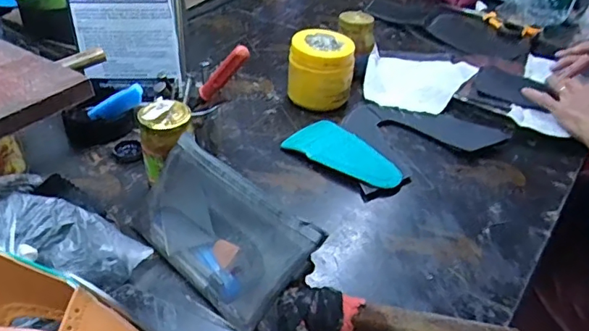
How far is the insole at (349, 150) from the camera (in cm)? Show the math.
Opposite edges: (291, 134), (402, 181)
Physical size ≈ 16.2 cm
Apparent size = √((402 - 291)² + (181 - 134)²) = 121 px
Focal length ≈ 530 px
Distance = focal length · physical size / apparent size = 530 · 16.2 / 121 = 71.0 cm
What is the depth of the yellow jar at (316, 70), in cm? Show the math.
Opposite edges: (319, 28), (319, 111)
Physical size ≈ 12.9 cm
Apparent size = 111 - 28 = 83 px
Distance = focal length · physical size / apparent size = 530 · 12.9 / 83 = 82.4 cm
